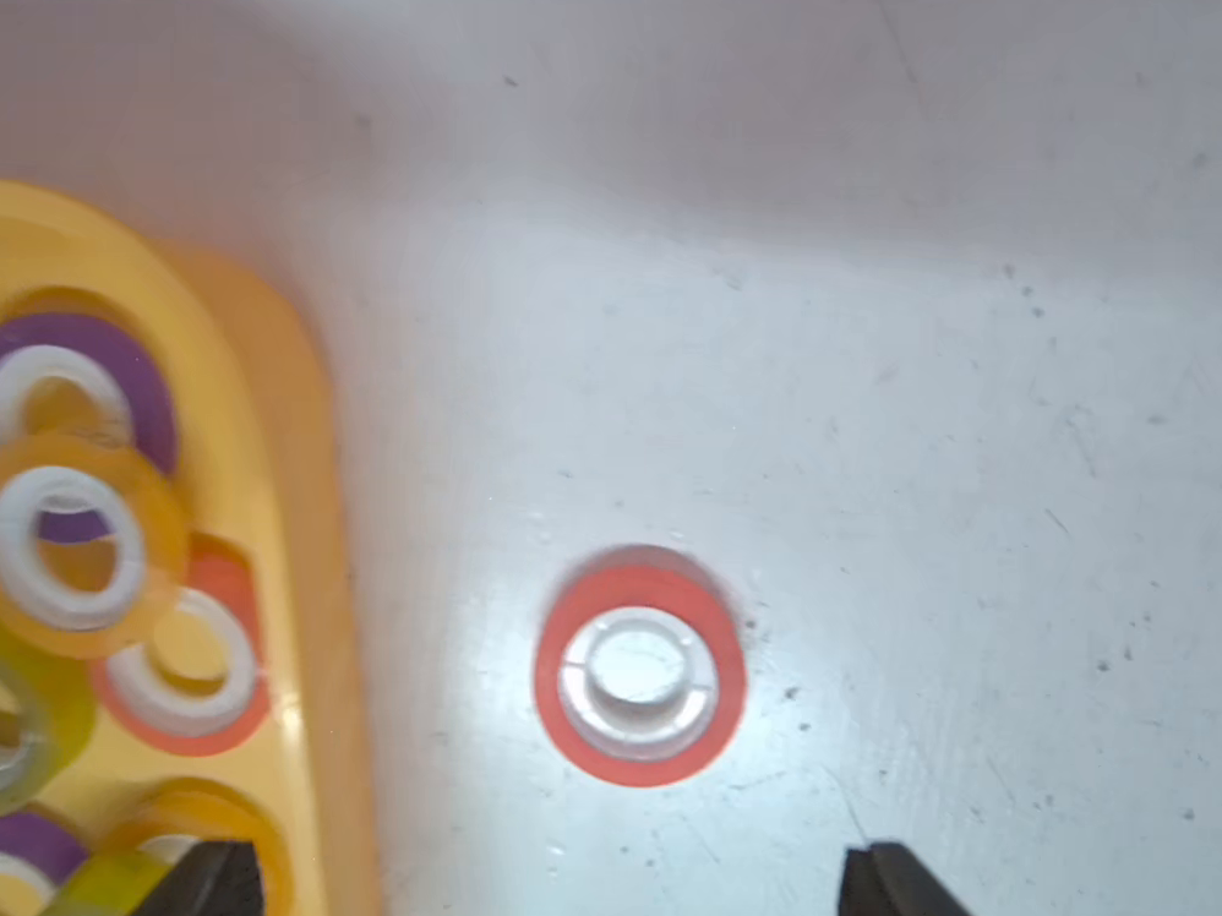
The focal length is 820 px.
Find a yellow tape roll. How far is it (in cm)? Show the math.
Pixel: (54, 473)
Edge pixels: (53, 652), (96, 440)
Apparent span = sqrt((96 - 53)^2 + (652 - 440)^2) = 216 px
Actual span ≈ 5.3 cm
Depth = focal length * actual span / apparent span = 820 * 5.3 / 216 = 20.1 cm
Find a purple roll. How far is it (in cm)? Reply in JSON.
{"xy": [21, 845], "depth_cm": 23.8}
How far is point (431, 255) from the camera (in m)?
0.202
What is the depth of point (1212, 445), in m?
0.196
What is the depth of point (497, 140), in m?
0.196
